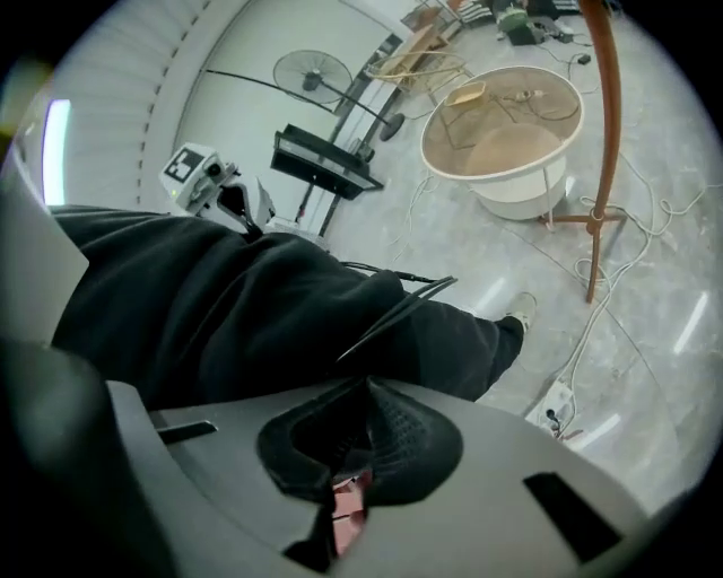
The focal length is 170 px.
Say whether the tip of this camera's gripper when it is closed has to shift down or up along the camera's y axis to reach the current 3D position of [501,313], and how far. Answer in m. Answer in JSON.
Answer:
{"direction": "down", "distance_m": 0.079}

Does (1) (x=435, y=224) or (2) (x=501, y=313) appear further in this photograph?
(1) (x=435, y=224)

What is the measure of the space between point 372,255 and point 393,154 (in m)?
1.34

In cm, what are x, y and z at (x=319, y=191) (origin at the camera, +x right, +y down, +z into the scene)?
(-76.9, -171.3, 270.8)

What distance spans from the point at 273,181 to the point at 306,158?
127.9cm

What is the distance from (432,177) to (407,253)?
0.72m

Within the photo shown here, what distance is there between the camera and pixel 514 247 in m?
0.76

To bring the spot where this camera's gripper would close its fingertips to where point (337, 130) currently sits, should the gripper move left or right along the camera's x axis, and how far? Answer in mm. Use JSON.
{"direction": "left", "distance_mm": 411}

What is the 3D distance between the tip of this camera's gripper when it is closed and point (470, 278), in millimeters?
1090

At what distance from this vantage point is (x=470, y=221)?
992 millimetres

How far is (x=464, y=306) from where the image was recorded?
960 mm

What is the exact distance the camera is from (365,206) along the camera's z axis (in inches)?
81.17

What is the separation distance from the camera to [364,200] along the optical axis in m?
2.11

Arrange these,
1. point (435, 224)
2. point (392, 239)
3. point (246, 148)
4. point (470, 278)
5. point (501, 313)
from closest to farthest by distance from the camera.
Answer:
point (501, 313)
point (470, 278)
point (435, 224)
point (392, 239)
point (246, 148)

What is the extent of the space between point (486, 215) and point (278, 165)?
2.16 metres

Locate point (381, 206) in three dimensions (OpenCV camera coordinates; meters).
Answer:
(0.204, -0.935, 1.805)

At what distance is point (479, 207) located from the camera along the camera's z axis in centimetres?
94.5

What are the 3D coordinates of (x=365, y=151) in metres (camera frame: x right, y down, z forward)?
(0.035, -2.041, 2.140)

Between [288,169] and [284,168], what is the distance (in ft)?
0.19

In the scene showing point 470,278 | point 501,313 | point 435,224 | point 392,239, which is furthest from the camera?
point 392,239

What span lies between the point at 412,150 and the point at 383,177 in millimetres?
471

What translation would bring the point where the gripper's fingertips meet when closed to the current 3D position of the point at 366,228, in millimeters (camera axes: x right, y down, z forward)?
(49, -773, 1859)

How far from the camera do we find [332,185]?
2220 mm

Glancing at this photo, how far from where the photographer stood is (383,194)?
180.4 centimetres

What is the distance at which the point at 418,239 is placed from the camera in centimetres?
133.7

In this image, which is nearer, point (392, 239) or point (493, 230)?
point (493, 230)
